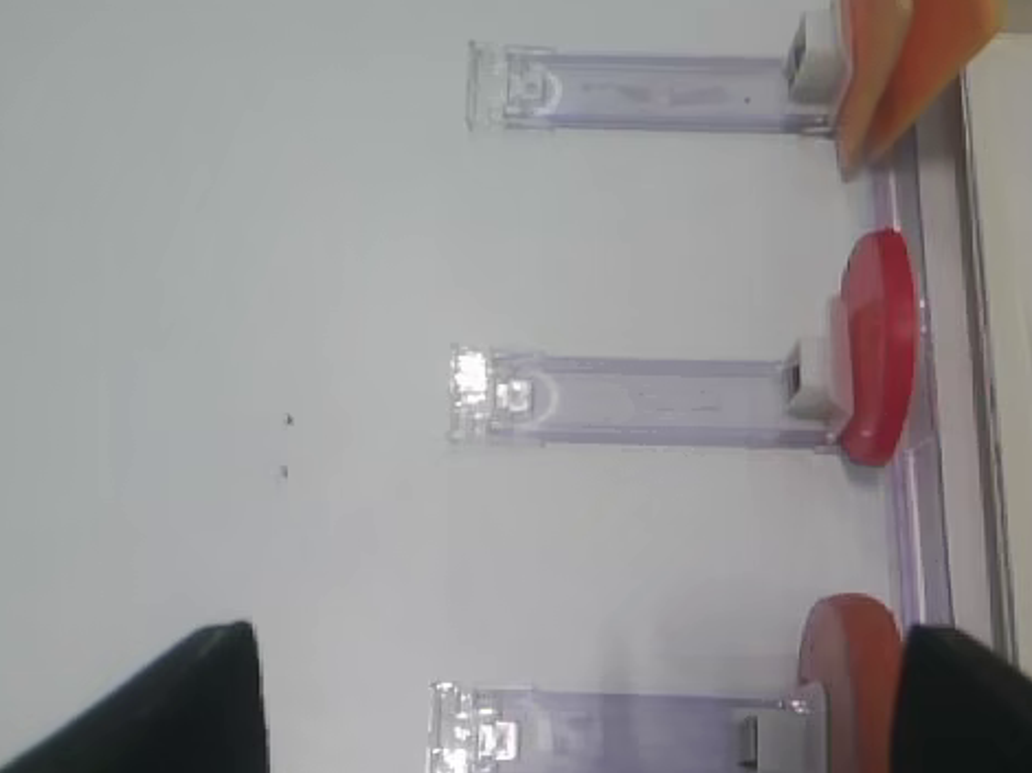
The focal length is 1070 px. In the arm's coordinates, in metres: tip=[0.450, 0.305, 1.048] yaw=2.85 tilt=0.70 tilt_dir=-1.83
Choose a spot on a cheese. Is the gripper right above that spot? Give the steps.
Cheese: at (916, 18)
Going straight down, the gripper lands at: (594, 747)
Gap right in the image: about 0.119 m
Gap up in the image: about 0.246 m
Image right, in the arm's axes = (cos(yaw), sin(yaw)) = (cos(2.85), sin(2.85)) = (-0.958, 0.287)
Image up, in the arm's axes = (-sin(yaw), cos(yaw)) = (-0.287, -0.958)
Move = gap right * image right + gap up * image up = 0.119 * (-0.958, 0.287) + 0.246 * (-0.287, -0.958) = (-0.185, -0.202) m
Goal = tip + move = (0.450, 0.305) + (-0.185, -0.202) = (0.265, 0.103) m
Length of the move = sqrt((-0.185)^2 + (-0.202)^2) = 0.274 m
Lined up (within 0.02 m)? 0.274 >= 0.02, so no
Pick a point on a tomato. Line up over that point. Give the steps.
Tomato: at (875, 343)
Going straight down, the gripper lands at: (594, 747)
Gap right in the image: about 0.094 m
Gap up in the image: about 0.122 m
Image right, in the arm's axes = (cos(yaw), sin(yaw)) = (cos(2.85), sin(2.85)) = (-0.958, 0.287)
Image up, in the arm's axes = (-sin(yaw), cos(yaw)) = (-0.287, -0.958)
Move = gap right * image right + gap up * image up = 0.094 * (-0.958, 0.287) + 0.122 * (-0.287, -0.958) = (-0.125, -0.090) m
Goal = tip + move = (0.450, 0.305) + (-0.125, -0.090) = (0.325, 0.215) m
Length of the move = sqrt((-0.125)^2 + (-0.090)^2) = 0.154 m
Lined up already (within 0.02 m)? 0.154 >= 0.02, so no
